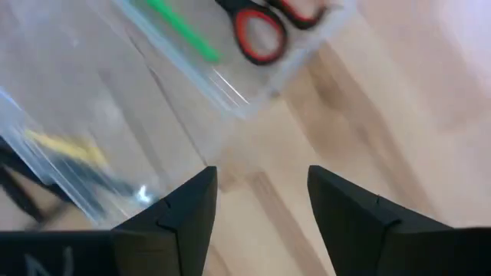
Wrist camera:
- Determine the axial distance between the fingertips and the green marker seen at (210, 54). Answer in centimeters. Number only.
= 13.3
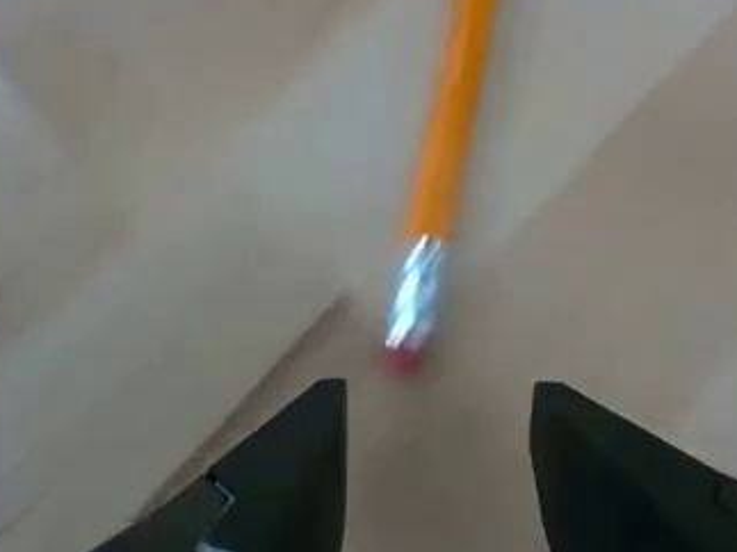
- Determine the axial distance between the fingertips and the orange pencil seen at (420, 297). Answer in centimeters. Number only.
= 1.7
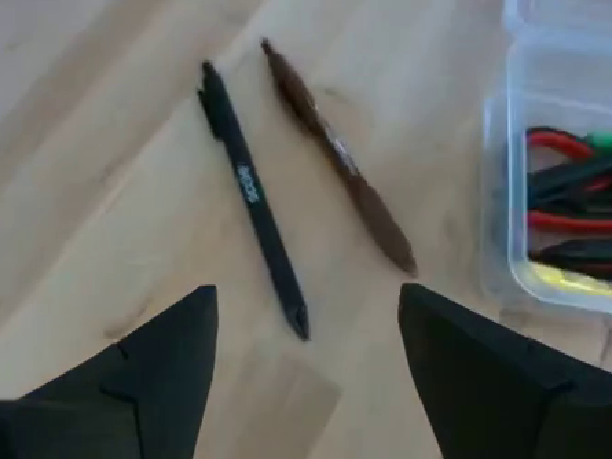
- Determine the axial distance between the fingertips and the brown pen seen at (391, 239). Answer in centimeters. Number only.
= 8.7
